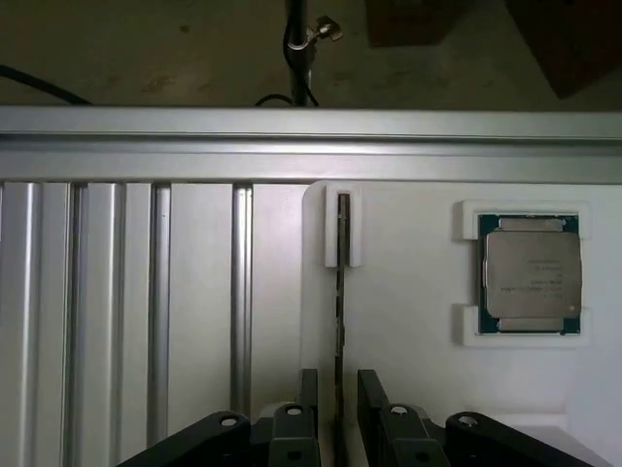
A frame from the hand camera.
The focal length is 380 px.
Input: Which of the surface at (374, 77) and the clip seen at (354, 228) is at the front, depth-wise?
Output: clip seen at (354, 228)
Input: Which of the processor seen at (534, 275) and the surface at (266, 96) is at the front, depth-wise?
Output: processor seen at (534, 275)
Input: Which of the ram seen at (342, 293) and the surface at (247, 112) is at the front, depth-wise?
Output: ram seen at (342, 293)
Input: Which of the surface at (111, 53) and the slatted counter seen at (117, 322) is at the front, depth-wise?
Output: slatted counter seen at (117, 322)
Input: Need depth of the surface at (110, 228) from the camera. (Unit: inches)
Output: 7.3
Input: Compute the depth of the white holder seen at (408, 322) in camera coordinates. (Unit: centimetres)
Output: 17.6
